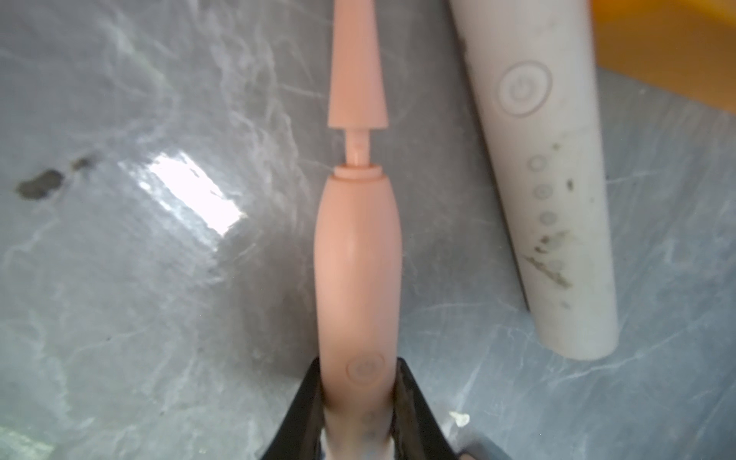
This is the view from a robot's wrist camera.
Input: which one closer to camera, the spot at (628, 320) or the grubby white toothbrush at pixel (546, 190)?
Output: the grubby white toothbrush at pixel (546, 190)
